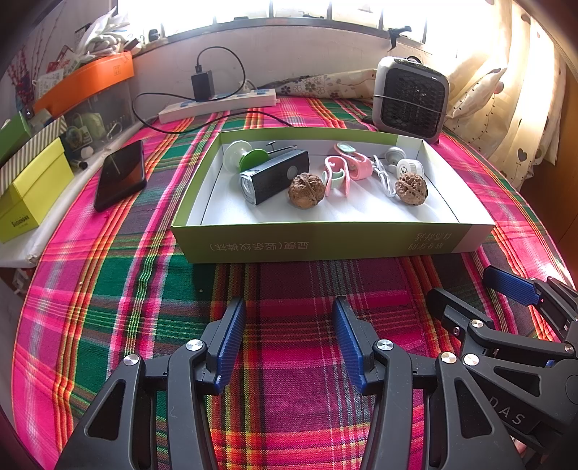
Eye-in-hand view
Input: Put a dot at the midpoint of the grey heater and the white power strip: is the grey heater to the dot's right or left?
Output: right
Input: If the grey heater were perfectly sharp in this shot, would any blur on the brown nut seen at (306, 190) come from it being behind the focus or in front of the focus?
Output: in front of the focus
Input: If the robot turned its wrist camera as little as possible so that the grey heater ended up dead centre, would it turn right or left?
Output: right
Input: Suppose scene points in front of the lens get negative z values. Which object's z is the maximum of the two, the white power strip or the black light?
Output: the black light
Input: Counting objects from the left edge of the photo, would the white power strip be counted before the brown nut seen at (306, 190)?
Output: yes
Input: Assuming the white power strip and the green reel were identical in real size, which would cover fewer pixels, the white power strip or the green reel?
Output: the white power strip
